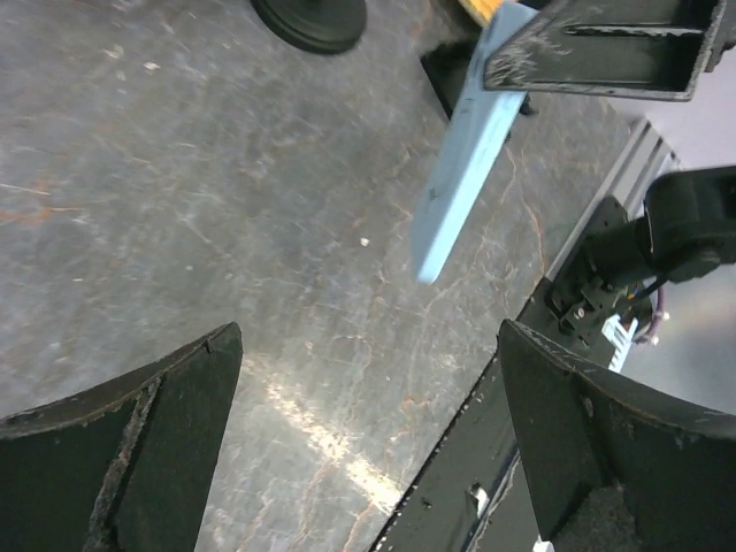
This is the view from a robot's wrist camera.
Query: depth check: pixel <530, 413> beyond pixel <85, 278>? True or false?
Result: False
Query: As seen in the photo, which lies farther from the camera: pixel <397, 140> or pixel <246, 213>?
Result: Pixel <397, 140>
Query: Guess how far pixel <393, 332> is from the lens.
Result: 35.6 centimeters
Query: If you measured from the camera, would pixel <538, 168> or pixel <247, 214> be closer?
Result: Pixel <247, 214>
